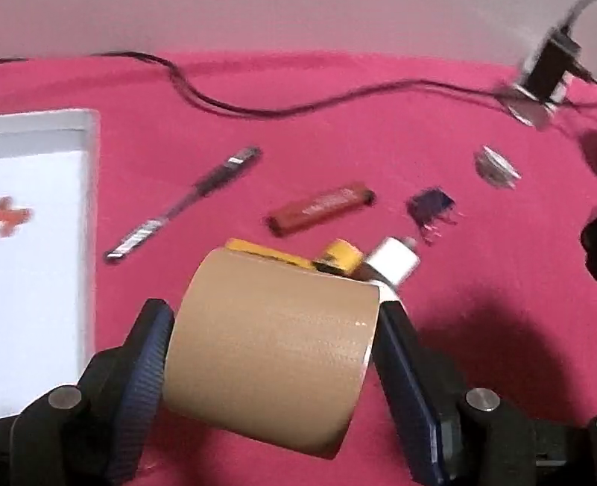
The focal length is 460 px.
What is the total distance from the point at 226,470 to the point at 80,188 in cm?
22.6

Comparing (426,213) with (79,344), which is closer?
(79,344)

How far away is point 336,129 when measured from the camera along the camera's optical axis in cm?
39.0

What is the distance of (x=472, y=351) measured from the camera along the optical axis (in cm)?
29.7

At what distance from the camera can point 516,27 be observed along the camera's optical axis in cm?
44.9

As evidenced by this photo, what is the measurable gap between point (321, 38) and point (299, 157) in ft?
0.509

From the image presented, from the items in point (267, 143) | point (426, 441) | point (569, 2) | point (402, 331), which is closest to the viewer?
point (426, 441)

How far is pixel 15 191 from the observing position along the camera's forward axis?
30.6 cm

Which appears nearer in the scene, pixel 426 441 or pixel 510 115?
pixel 426 441

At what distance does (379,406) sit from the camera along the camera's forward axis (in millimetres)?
269

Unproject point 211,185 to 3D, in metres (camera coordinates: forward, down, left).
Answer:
(0.332, -0.042, 0.064)

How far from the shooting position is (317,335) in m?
0.111

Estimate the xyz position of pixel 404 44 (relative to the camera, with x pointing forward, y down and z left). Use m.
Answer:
(0.453, -0.210, -0.117)

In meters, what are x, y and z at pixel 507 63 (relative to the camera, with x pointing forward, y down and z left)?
(0.491, -0.213, -0.260)

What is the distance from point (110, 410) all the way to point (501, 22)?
1.734ft

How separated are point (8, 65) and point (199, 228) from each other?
0.288 meters

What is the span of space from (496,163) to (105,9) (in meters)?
0.386

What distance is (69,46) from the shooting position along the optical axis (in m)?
0.389

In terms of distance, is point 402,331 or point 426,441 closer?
point 426,441

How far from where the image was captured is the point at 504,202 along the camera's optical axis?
0.371 m

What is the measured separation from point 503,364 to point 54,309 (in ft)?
1.002

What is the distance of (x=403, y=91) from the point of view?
0.432m

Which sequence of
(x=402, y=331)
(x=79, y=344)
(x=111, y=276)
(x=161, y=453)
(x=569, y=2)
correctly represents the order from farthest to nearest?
(x=569, y=2) → (x=111, y=276) → (x=79, y=344) → (x=161, y=453) → (x=402, y=331)
